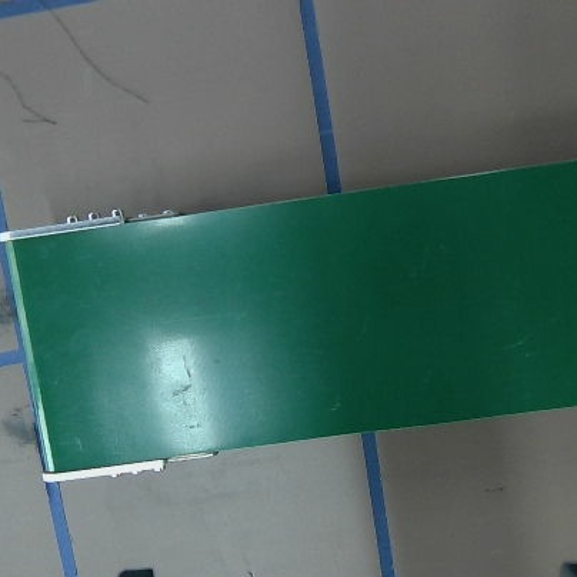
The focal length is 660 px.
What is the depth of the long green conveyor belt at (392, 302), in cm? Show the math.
Physical size: about 14.6 cm
Edges: (378, 190), (408, 424)
Size in pixels = sqrt((408 - 378)^2 + (424 - 190)^2) = 236 px
Distance from the camera = focal length * physical size / size in pixels = 660 * 14.6 / 236 = 40.8 cm
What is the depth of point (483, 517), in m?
0.492
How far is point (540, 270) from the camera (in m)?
0.406
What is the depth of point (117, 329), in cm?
41.5
